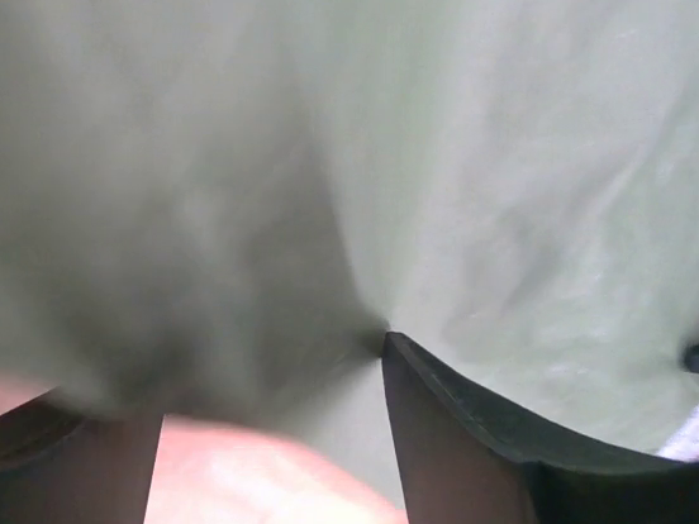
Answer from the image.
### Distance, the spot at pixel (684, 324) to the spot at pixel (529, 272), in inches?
4.5 in

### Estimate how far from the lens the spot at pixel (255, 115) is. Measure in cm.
12.9 cm

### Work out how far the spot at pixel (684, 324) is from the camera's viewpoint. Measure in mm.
263 mm

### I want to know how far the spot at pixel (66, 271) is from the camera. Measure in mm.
123 mm

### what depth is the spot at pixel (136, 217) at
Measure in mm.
125 mm

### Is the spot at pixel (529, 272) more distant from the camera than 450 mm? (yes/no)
No

